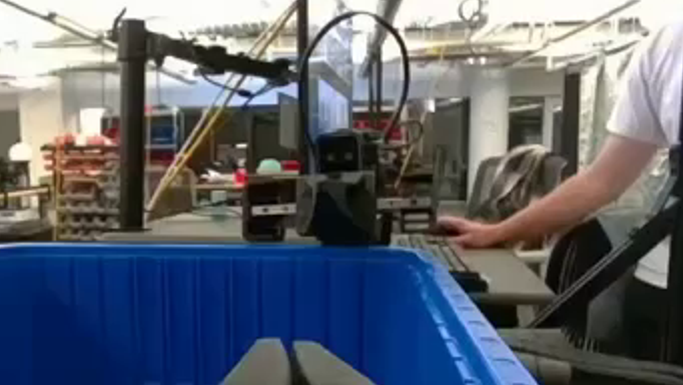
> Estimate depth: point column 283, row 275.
approximately 0.622 metres
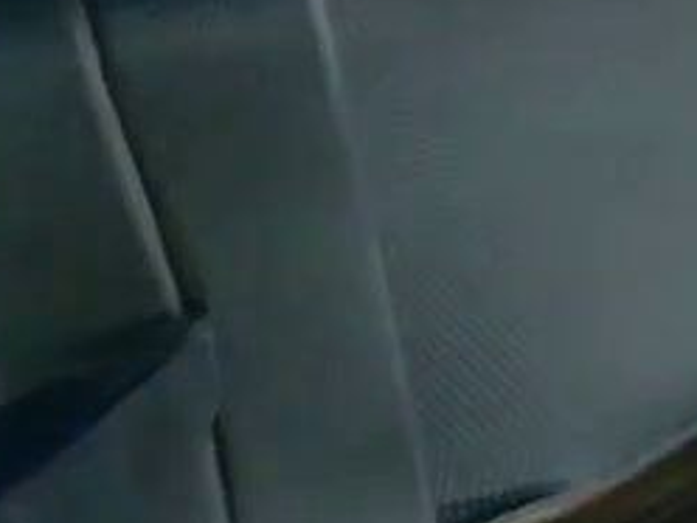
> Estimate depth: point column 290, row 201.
approximately 0.106 metres
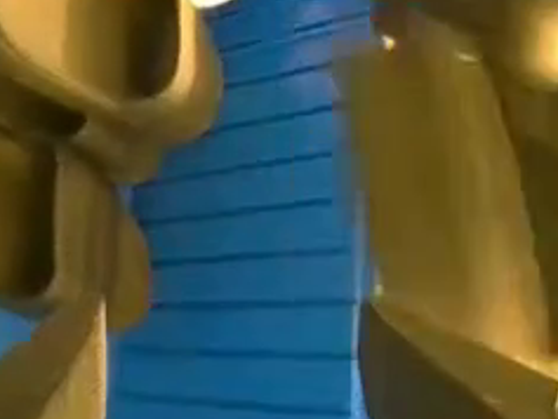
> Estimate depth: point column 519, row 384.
approximately 0.081 metres
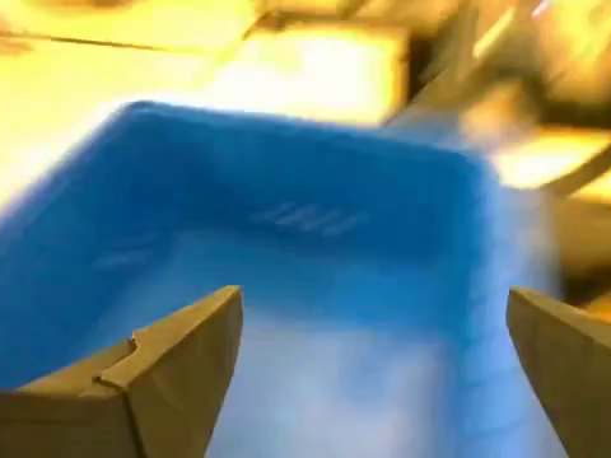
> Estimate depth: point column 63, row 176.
approximately 0.447 metres
